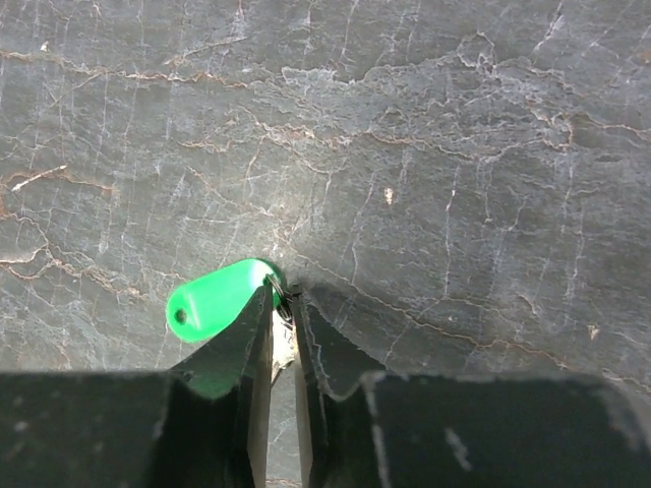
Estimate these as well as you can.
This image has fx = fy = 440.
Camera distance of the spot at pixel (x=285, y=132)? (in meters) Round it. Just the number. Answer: 0.16
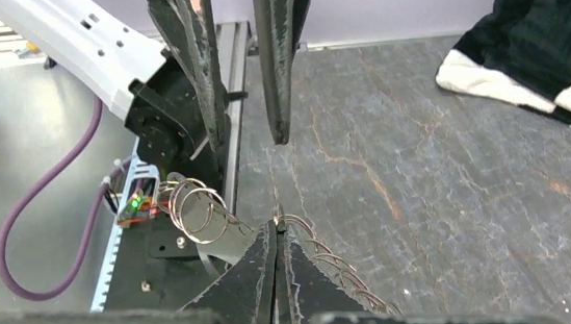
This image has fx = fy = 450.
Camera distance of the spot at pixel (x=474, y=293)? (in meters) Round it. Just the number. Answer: 0.39
